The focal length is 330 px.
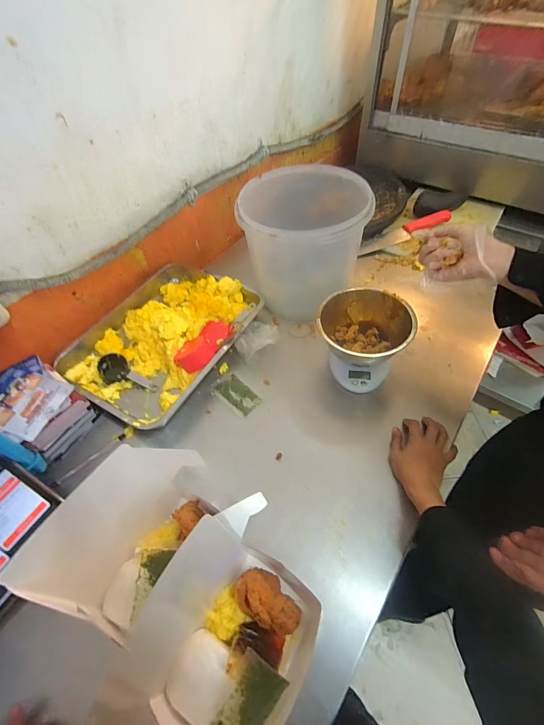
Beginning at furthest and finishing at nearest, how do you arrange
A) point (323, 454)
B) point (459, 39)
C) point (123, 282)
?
point (459, 39), point (123, 282), point (323, 454)

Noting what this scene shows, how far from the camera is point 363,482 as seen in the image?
0.53 metres

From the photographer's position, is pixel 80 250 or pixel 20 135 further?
pixel 80 250

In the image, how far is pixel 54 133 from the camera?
1.750 feet

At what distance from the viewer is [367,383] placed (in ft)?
2.06

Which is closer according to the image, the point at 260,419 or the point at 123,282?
the point at 260,419

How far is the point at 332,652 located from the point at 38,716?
36.0cm

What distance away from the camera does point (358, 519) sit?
501 millimetres

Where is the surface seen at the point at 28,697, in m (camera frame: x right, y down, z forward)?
(-0.299, 0.411, 0.408)

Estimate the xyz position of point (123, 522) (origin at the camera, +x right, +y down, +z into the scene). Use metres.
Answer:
(-0.201, 0.217, 0.450)

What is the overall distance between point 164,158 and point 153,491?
64.9 centimetres

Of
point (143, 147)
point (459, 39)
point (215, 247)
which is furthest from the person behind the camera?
point (459, 39)

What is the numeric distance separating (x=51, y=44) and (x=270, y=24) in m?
0.48

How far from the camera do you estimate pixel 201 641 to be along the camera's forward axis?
1.271 feet

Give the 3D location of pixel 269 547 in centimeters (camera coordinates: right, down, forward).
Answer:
(-0.4, 26.9, 48.3)

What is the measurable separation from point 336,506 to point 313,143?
102.2cm

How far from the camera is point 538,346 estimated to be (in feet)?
4.74

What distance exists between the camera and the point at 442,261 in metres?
0.53

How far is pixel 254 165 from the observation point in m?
0.87

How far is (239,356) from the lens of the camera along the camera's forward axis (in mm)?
699

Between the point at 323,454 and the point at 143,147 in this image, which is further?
the point at 143,147

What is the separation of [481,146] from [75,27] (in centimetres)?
89.5

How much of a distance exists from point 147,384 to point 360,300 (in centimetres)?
44.9
